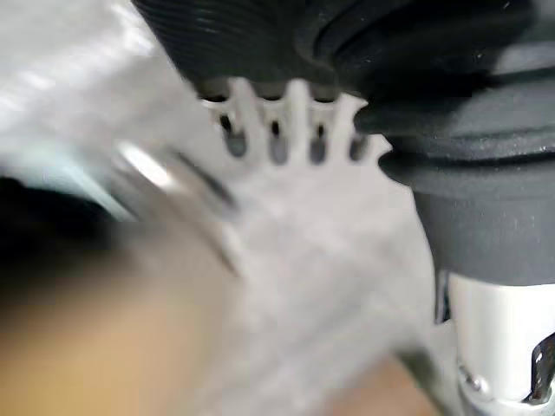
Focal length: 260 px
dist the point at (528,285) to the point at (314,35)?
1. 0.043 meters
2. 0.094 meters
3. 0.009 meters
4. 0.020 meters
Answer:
2
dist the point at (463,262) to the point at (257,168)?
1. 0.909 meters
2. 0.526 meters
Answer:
2
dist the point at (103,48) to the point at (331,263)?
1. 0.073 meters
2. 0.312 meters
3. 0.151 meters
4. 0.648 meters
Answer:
4
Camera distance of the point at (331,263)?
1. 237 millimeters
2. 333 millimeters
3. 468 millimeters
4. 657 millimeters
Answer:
4
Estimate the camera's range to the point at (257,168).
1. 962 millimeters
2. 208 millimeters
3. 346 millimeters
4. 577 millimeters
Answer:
4
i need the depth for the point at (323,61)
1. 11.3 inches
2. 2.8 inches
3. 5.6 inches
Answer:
2
